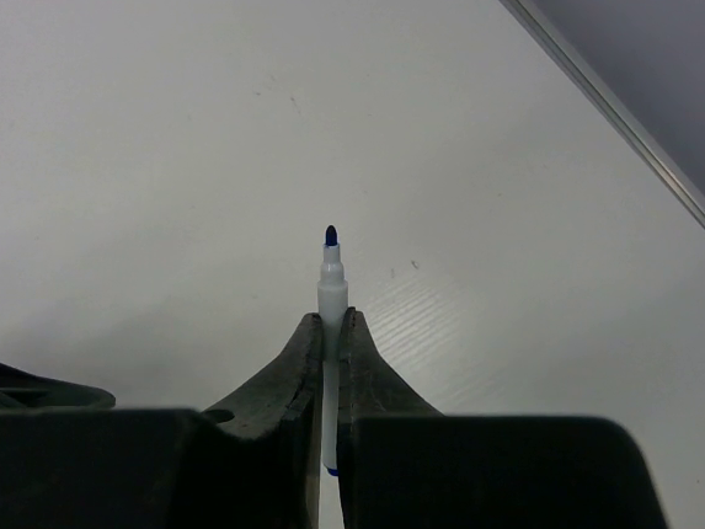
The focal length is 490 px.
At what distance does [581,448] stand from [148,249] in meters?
0.364

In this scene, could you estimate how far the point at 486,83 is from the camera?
1.301 ft

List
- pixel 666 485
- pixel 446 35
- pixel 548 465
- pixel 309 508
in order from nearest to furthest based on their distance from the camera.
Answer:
pixel 548 465, pixel 309 508, pixel 666 485, pixel 446 35

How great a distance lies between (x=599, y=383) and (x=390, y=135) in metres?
0.232

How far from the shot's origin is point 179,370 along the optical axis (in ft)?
1.075

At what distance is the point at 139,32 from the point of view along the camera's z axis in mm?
419

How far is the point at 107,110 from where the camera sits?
0.395 metres

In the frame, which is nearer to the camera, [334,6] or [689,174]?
[689,174]

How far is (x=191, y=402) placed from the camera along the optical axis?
12.63 inches

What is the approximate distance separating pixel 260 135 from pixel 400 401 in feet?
1.103

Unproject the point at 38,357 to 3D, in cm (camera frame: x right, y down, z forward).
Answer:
(-21.6, 6.4, 33.2)

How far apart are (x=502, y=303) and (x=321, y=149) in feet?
0.585

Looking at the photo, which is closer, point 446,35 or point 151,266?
point 151,266

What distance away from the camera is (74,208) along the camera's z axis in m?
0.367

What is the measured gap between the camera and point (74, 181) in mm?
375

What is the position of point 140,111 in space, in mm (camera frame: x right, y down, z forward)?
(-172, -125, 393)

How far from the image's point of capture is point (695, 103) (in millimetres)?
359
